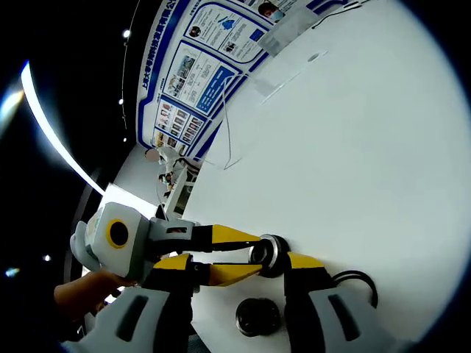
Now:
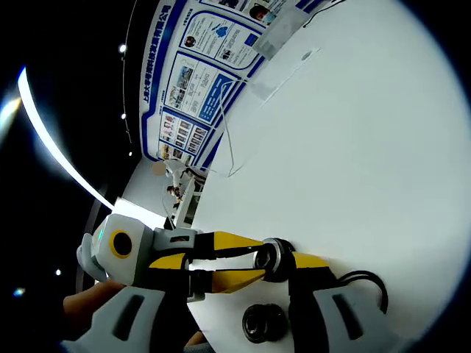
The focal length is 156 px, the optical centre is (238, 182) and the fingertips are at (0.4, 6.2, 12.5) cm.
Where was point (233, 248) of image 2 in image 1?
[231, 243]
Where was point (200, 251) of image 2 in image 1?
[197, 243]
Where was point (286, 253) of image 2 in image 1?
[282, 252]
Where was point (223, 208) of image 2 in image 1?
[218, 200]
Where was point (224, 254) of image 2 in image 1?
[220, 248]
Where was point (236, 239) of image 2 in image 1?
[234, 233]
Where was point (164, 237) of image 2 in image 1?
[160, 228]
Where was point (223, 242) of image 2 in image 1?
[221, 235]
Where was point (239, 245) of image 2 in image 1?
[237, 240]
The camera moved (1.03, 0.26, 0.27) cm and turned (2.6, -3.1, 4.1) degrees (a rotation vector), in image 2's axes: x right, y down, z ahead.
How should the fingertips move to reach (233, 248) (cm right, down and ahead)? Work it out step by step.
Match in image 1: (231, 243)
Lens distortion: small
Without the rotation = (231, 243) rotated by (-2.6, 3.1, -4.1) degrees = (244, 251)
Parallax in x = 244 − 233 = 11 px
Pixels from centre = 244 − 238 = 6 px
Depth = (focal length × move right − pixels from centre × move ahead) / parallax = (156 × 1.03 − 6 × 0.27) / 11 = (160.68 − 1.62) / 11 = 159.06 / 11 = 14.5 cm
Right of the camera ≈ -0.5 cm
Down from the camera ≈ 6.6 cm
From the fingertips = (right, down, depth) − fingertips = (-0.5, 6.6, 14.5) − (0.4, 6.2, 12.5) = (-0.9, 0.4, 2.0) cm
Between the fingers? no
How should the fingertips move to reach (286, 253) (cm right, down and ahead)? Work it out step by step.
Match in image 1: (282, 252)
Lens distortion: noticeable, but triangulation still works here
Without the rotation = (282, 252) rotated by (-2.6, 3.1, -4.1) degrees = (298, 258)
Parallax in x = 298 − 286 = 12 px
Pixels from centre = 298 − 238 = 60 px
Depth = (focal length × move right − pixels from centre × move ahead) / parallax = (156 × 1.03 − 60 × 0.27) / 12 = (160.68 − 16.2) / 12 = 144.48 / 12 = 12.0 cm
Right of the camera ≈ 4.1 cm
Down from the camera ≈ 6.1 cm
From the fingertips = (right, down, depth) − fingertips = (4.1, 6.1, 12.0) − (0.4, 6.2, 12.5) = (3.7, -0.1, -0.5) cm
Between the fingers? maybe
